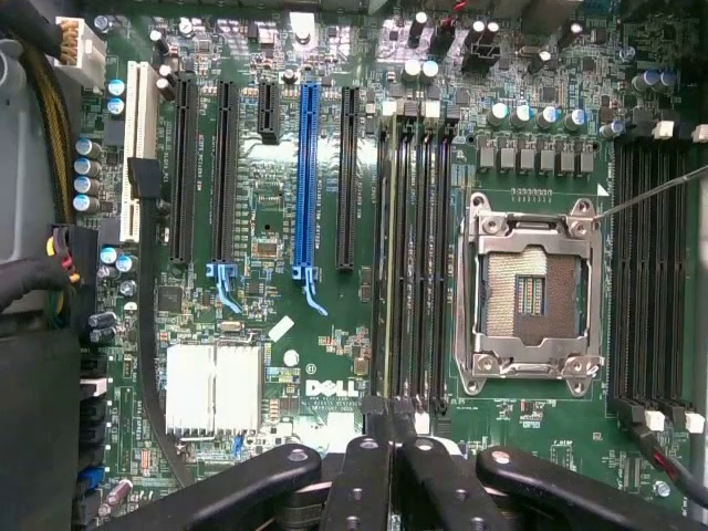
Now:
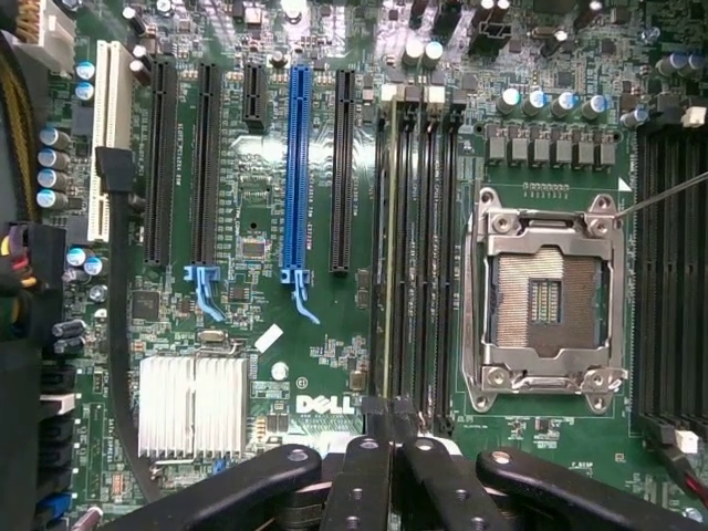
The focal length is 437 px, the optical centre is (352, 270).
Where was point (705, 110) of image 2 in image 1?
[673, 123]
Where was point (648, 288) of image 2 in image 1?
[623, 283]
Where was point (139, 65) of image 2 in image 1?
[165, 83]
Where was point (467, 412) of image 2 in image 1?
[459, 395]
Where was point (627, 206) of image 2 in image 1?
[605, 209]
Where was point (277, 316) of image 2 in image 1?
[288, 309]
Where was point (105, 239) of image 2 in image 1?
[136, 239]
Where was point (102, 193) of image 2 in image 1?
[133, 198]
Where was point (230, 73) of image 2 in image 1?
[246, 89]
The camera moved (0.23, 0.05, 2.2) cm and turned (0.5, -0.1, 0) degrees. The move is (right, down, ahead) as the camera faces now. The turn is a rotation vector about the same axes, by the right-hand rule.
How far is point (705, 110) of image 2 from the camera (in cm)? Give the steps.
In image 1: (673, 123)
Lens distortion: small
With the camera's turn undone = (673, 123) rotated by (-0.5, 0.1, 0) degrees = (673, 127)
Shift in x = 673 - 705 = -32 px
Pixels from centre = 673 - 352 = 321 px
Depth = (focal length * move right - pixels from centre * move ahead) / shift = (437 * 0.23 - 321 * 2.2) / (-32) = (100.51 - 706.2) / (-32) = -605.69 / (-32) = 18.9 cm
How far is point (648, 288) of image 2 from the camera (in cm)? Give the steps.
In image 1: (623, 283)
Lens distortion: small
With the camera's turn undone = (623, 283) rotated by (-0.5, 0.1, 0) degrees = (624, 287)
Shift in x = 624 - 648 = -24 px
Pixels from centre = 624 - 352 = 272 px
Depth = (focal length * move right - pixels from centre * move ahead) / shift = (437 * 0.23 - 272 * 2.2) / (-24) = (100.51 - 598.4) / (-24) = -497.89 / (-24) = 20.7 cm
